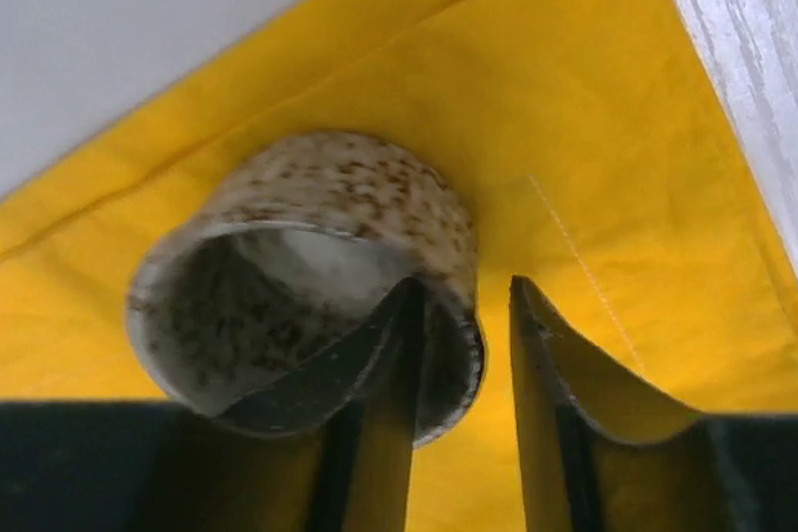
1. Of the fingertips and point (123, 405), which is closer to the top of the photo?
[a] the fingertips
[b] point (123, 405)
[a] the fingertips
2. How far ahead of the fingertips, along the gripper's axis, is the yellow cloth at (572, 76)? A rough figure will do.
2 centimeters
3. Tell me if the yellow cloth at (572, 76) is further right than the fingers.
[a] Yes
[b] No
[a] Yes
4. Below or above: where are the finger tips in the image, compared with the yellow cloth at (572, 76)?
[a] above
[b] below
[b] below
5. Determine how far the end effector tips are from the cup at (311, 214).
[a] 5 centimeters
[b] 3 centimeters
[a] 5 centimeters
